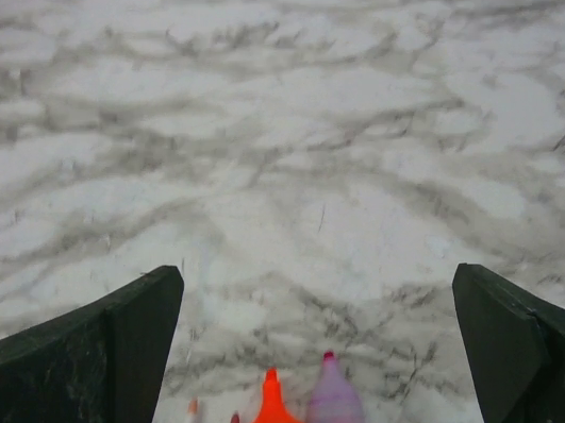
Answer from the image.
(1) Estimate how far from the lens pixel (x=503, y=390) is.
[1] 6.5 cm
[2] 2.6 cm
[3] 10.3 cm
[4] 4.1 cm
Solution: 3
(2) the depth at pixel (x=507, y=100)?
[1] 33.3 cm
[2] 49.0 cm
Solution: 1
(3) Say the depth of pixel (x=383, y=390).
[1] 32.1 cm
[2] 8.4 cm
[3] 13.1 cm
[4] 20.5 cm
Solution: 4
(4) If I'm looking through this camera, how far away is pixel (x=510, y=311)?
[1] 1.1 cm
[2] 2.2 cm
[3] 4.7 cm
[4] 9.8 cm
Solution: 4
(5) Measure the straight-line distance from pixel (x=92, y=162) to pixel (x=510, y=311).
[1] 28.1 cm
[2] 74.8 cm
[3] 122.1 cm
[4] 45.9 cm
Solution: 1
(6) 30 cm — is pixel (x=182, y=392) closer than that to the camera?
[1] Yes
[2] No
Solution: 1
